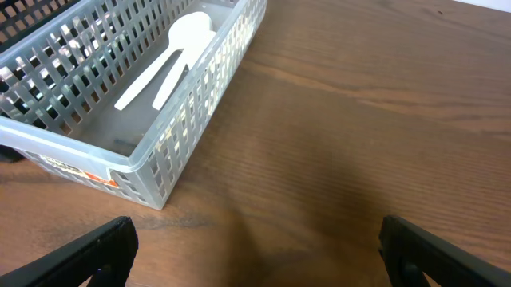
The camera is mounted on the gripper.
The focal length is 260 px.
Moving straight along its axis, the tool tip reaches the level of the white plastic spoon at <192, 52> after 0.25 m.
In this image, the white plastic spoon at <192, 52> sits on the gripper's left.
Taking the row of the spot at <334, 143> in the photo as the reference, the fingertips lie below it.
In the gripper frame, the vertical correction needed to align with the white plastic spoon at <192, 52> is 0.04 m up.
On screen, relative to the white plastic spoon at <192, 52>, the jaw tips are lower.
